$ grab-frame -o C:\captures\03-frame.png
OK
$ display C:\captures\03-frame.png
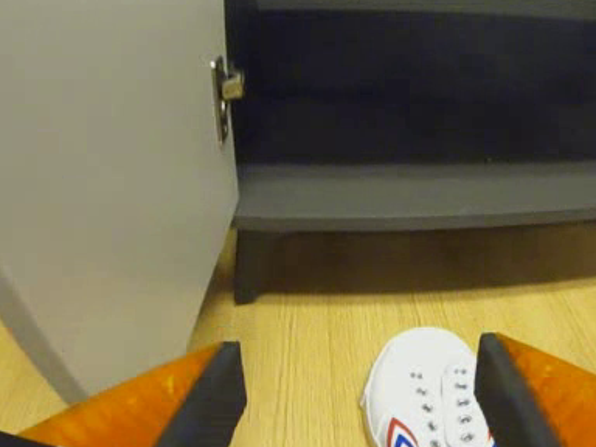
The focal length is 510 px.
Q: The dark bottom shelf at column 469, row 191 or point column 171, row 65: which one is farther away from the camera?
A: the dark bottom shelf at column 469, row 191
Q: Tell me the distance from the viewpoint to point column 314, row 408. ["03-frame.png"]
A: 37.0 cm
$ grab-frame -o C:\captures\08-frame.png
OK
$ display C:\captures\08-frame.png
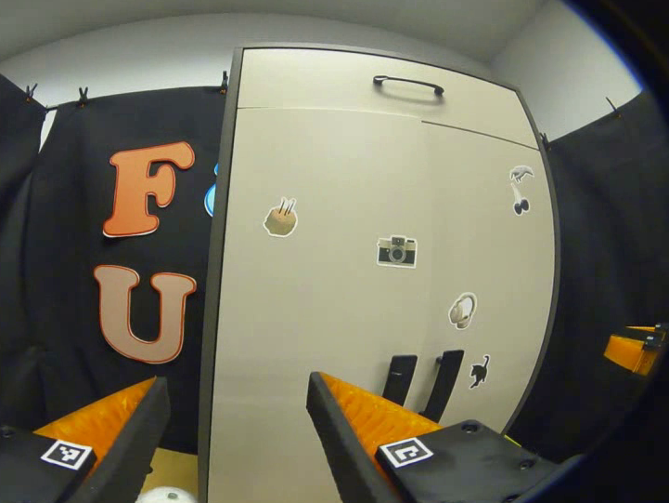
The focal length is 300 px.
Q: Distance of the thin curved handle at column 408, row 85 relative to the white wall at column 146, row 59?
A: 107.4 cm
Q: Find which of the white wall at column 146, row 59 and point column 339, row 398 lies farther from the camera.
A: the white wall at column 146, row 59
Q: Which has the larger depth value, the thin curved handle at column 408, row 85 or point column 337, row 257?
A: the thin curved handle at column 408, row 85
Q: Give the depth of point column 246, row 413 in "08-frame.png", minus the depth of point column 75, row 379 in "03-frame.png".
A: 16.9 cm
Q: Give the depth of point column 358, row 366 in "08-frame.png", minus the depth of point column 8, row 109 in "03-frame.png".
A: 24.6 cm
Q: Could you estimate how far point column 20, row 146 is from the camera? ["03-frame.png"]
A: 12.4 cm
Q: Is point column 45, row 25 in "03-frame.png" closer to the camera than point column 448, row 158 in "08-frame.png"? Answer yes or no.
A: yes
